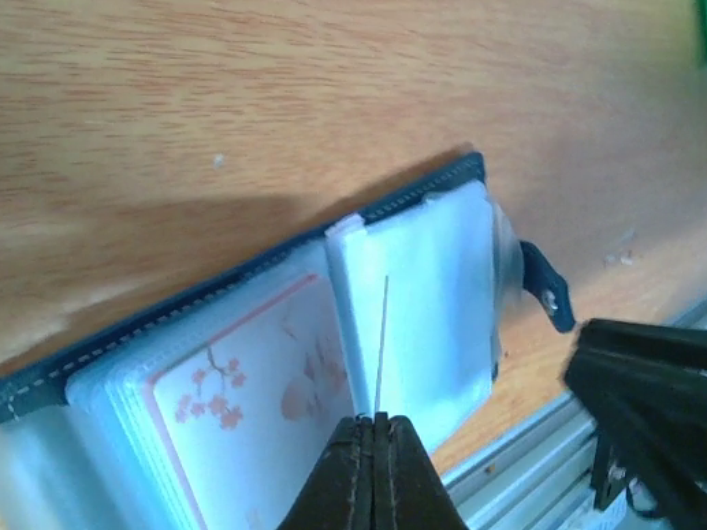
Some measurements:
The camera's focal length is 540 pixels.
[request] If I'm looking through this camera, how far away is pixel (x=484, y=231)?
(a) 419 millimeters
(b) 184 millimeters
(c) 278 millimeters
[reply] (b) 184 millimeters
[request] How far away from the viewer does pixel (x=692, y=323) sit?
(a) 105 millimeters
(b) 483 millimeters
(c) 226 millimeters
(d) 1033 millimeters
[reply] (b) 483 millimeters
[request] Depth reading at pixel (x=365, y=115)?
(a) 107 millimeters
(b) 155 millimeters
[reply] (b) 155 millimeters
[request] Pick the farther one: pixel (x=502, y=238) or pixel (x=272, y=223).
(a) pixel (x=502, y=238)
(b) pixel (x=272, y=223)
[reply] (a) pixel (x=502, y=238)
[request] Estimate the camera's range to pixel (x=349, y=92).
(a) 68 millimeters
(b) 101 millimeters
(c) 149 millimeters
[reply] (c) 149 millimeters
